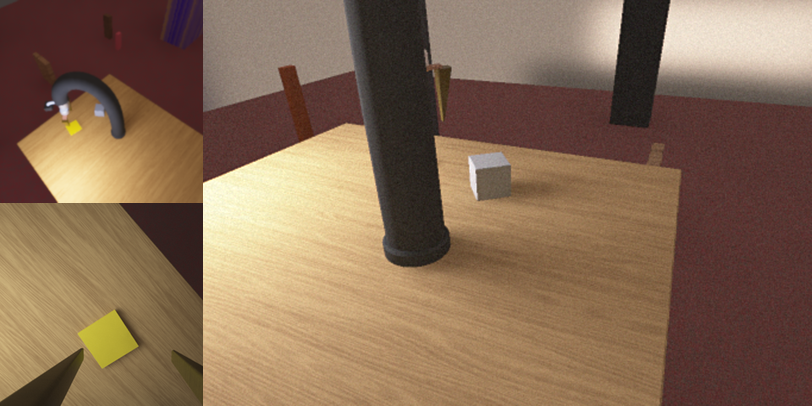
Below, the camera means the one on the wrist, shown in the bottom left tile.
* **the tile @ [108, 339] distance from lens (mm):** 221
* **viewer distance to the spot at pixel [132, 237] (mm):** 206
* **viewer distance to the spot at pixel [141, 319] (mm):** 219
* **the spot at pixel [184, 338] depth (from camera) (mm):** 215
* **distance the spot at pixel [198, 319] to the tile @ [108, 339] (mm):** 165
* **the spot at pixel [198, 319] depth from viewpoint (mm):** 209
